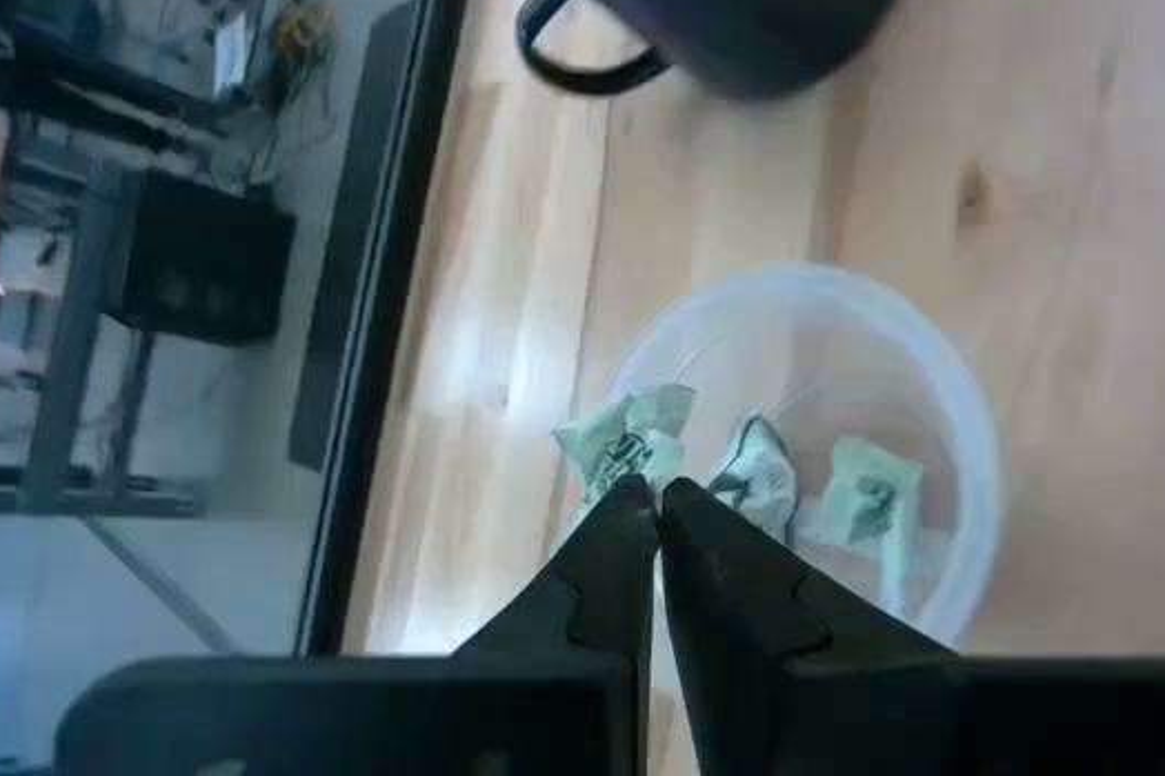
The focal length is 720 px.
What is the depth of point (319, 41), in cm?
250.3
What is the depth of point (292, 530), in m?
2.075
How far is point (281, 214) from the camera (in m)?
2.354
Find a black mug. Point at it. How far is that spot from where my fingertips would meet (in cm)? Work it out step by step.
Where the fingertips would meet: pixel (658, 508), depth ≈ 11.0 cm
Black mug: pixel (759, 32), depth ≈ 21.3 cm
Ahead = object depth - fingertip depth = 21.3 - 11.0 = 10.3 cm
Right of the fingertips ≈ 4.0 cm
Down from the fingertips ≈ -12.3 cm
Distance = √(ahead² + right² + down²) = √(10.3² + 4.0² + (-12.3)²) = 16.5 cm
